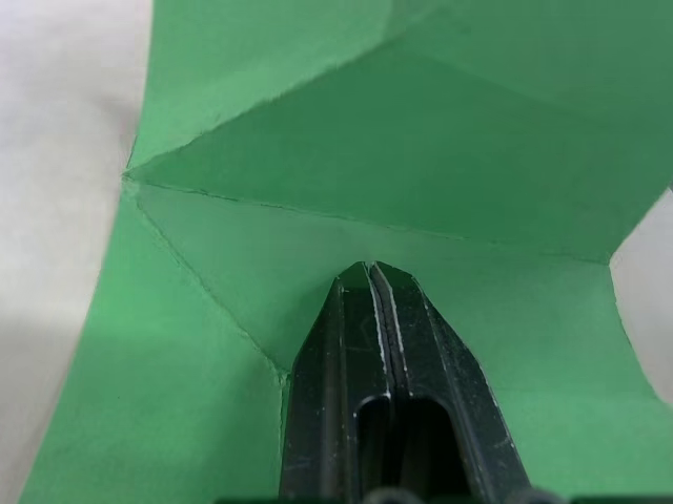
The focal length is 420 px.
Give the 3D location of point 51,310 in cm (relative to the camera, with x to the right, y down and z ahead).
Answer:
(-5.8, 1.2, 8.4)

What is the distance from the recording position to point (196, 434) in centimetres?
7.7

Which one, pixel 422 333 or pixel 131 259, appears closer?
pixel 422 333

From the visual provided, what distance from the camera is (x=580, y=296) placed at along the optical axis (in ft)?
0.398

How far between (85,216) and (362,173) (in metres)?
0.067

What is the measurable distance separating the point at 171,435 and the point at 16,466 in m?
0.024

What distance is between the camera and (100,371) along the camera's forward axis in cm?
7.9

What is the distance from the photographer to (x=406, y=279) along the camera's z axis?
8.1cm

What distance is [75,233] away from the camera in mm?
94

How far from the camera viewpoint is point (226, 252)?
0.314ft

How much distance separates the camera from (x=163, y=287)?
9.0 cm

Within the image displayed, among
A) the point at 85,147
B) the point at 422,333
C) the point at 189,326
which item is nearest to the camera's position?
the point at 422,333

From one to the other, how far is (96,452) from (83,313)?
0.028 m

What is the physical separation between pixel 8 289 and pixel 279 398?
0.061m

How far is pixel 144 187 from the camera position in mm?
100

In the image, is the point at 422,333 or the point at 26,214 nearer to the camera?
the point at 422,333

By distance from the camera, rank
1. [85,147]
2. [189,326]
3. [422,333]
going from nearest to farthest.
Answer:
[422,333], [189,326], [85,147]

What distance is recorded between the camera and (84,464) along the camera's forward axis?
0.070 metres

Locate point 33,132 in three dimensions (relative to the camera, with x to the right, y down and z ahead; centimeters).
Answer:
(-8.2, -3.2, 11.0)

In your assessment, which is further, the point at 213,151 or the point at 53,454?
the point at 213,151

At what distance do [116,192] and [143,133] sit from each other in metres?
0.018

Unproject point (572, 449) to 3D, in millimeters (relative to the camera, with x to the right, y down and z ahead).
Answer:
(54, 46, 94)

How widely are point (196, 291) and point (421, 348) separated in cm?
5.2
